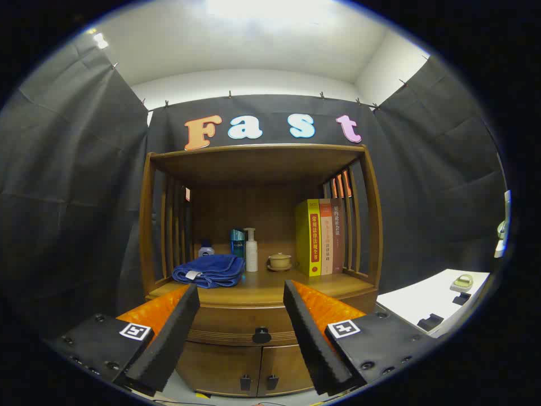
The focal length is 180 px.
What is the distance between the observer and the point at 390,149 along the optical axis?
4.358 feet

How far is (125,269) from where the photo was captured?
2.345ft

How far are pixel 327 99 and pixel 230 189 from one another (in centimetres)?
149.9

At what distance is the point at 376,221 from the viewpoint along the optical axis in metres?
0.404

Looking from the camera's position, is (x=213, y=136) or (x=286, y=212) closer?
(x=286, y=212)

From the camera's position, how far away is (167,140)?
1.219 metres

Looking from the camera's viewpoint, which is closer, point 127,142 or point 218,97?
point 127,142

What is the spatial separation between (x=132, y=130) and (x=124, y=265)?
3.384 feet

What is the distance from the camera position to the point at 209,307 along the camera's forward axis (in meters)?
0.320

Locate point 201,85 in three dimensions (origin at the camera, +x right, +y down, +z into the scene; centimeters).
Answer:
(-62.8, -137.9, 141.0)

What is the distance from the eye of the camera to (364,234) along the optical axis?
3.403ft

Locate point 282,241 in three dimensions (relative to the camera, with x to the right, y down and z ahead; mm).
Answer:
(51, 174, 728)

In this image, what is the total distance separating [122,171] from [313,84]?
196.7cm

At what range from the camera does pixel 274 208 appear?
2.465ft

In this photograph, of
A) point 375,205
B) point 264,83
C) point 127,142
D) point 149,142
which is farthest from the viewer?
point 264,83

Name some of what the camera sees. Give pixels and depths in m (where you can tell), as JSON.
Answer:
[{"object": "dark round knob", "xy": [261, 335], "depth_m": 0.299}, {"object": "white table", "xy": [431, 301]}, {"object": "white pump bottle", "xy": [251, 250], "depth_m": 0.670}, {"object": "lidded cup", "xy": [279, 260], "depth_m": 0.628}, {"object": "countertop", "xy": [265, 282], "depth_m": 0.503}, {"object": "folded blue towel", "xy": [209, 271], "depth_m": 0.450}]

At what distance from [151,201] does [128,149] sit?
86.5 cm

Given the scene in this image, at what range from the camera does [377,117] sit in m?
1.453
